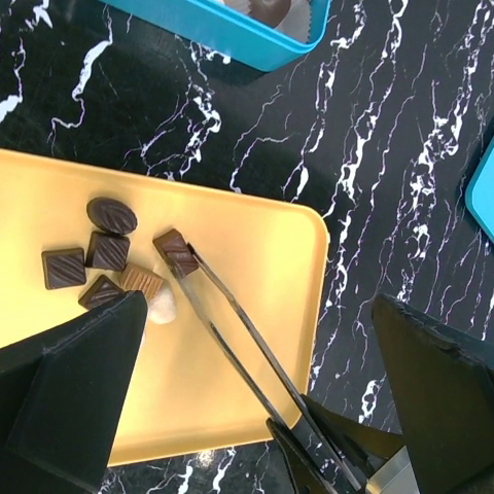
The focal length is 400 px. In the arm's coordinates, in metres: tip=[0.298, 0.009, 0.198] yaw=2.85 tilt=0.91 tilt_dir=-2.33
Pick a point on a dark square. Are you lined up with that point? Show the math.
Dark square: at (108, 249)
Spot straight below the gripper: (139, 257)
Offset right in the image: about -0.024 m
Offset up in the image: about 0.007 m
Image right, in the arm's axes = (cos(yaw), sin(yaw)) = (cos(2.85), sin(2.85)) = (-0.958, 0.287)
Image up, in the arm's axes = (-sin(yaw), cos(yaw)) = (-0.287, -0.958)
Move = offset right * image right + offset up * image up = -0.024 * (-0.958, 0.287) + 0.007 * (-0.287, -0.958) = (0.021, -0.014) m
Target = tip + move = (0.298, 0.009) + (0.021, -0.014) = (0.319, -0.005) m
Distance to move = sqrt(0.021^2 + (-0.014)^2) = 0.025 m
Lined up (within 0.02 m)? 0.025 >= 0.02, so no
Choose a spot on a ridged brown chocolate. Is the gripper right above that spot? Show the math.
Ridged brown chocolate: at (110, 215)
Spot straight below the gripper: (139, 257)
Offset right in the image: about -0.023 m
Offset up in the image: about 0.032 m
Image right, in the arm's axes = (cos(yaw), sin(yaw)) = (cos(2.85), sin(2.85)) = (-0.958, 0.287)
Image up, in the arm's axes = (-sin(yaw), cos(yaw)) = (-0.287, -0.958)
Move = offset right * image right + offset up * image up = -0.023 * (-0.958, 0.287) + 0.032 * (-0.287, -0.958) = (0.013, -0.037) m
Target = tip + move = (0.298, 0.009) + (0.013, -0.037) = (0.311, -0.028) m
Distance to move = sqrt(0.013^2 + (-0.037)^2) = 0.039 m
Lined up (within 0.02 m)? 0.039 >= 0.02, so no
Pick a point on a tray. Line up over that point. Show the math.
Tray: at (7, 206)
Spot straight below the gripper: (139, 257)
Offset right in the image: about -0.085 m
Offset up in the image: about 0.037 m
Image right, in the arm's axes = (cos(yaw), sin(yaw)) = (cos(2.85), sin(2.85)) = (-0.958, 0.287)
Image up, in the arm's axes = (-sin(yaw), cos(yaw)) = (-0.287, -0.958)
Move = offset right * image right + offset up * image up = -0.085 * (-0.958, 0.287) + 0.037 * (-0.287, -0.958) = (0.071, -0.060) m
Target = tip + move = (0.298, 0.009) + (0.071, -0.060) = (0.369, -0.051) m
Distance to move = sqrt(0.071^2 + (-0.060)^2) = 0.093 m
Lined up to begin with (within 0.02 m)? 0.093 >= 0.02, so no
